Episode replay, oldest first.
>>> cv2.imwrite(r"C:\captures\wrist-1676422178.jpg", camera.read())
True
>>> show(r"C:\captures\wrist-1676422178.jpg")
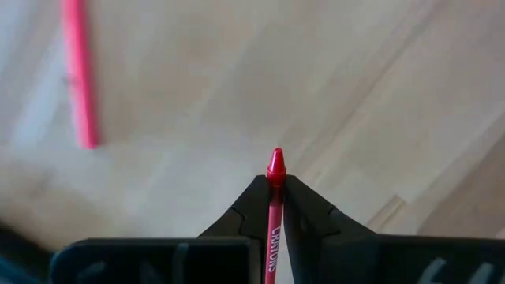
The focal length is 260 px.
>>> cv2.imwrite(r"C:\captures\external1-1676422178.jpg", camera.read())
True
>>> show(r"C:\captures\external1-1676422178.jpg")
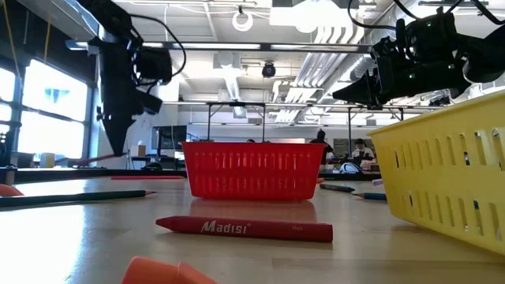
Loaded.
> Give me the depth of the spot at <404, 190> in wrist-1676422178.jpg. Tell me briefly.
Roughly 15.6 centimetres.
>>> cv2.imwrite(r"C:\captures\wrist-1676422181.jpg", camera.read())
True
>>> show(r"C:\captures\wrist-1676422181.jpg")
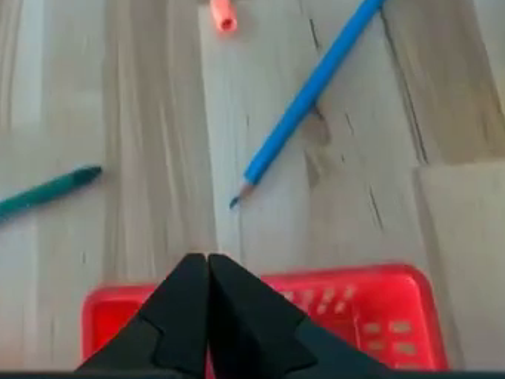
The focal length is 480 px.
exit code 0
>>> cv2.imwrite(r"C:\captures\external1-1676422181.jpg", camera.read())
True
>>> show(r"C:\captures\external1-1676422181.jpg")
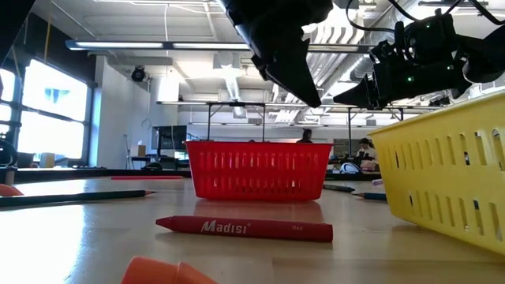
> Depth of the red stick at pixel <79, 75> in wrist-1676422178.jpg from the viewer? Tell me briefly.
Approximately 14.8 centimetres.
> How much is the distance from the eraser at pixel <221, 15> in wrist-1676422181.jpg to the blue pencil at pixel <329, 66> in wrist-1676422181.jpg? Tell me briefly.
Best guess: 6.2 centimetres.
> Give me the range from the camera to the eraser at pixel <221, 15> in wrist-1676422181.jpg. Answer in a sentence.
Its depth is about 24.9 centimetres.
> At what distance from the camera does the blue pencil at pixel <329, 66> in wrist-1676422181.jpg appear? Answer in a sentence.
It's roughly 23.9 centimetres from the lens.
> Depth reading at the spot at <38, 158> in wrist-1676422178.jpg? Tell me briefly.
About 16.3 centimetres from the camera.
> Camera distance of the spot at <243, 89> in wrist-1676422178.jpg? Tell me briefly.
14.6 centimetres, roughly.
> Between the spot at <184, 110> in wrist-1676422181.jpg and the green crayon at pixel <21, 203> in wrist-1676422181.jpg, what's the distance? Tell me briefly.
Around 9.4 centimetres.
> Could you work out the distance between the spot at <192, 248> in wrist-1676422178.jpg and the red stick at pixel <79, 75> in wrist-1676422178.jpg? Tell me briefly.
Looks like 15.8 centimetres.
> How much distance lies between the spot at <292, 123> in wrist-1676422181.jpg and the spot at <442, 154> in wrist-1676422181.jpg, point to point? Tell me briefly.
About 6.6 centimetres apart.
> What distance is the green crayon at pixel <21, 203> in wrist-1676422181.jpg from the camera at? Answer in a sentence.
It's 22.4 centimetres away.
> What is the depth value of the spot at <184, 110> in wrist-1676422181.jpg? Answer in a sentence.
It's roughly 23.9 centimetres from the lens.
